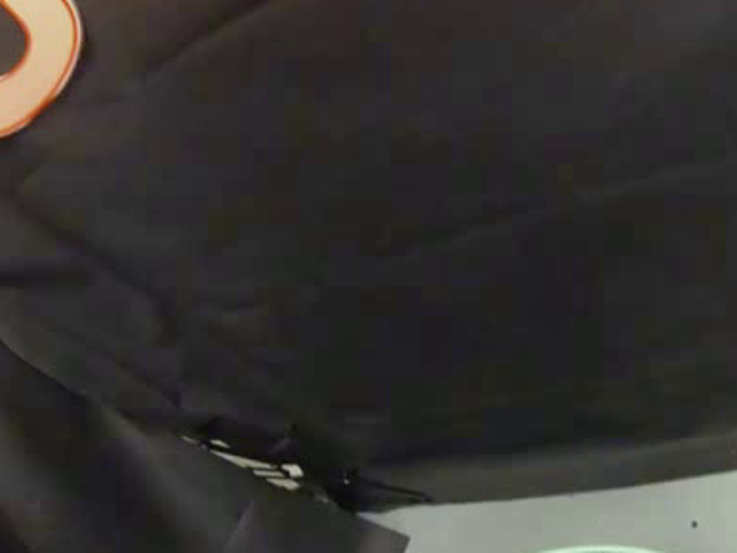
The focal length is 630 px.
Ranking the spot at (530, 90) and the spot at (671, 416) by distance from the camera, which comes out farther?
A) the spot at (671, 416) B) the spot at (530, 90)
A
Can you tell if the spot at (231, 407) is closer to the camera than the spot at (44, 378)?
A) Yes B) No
B
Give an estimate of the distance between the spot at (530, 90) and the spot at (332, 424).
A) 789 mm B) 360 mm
A
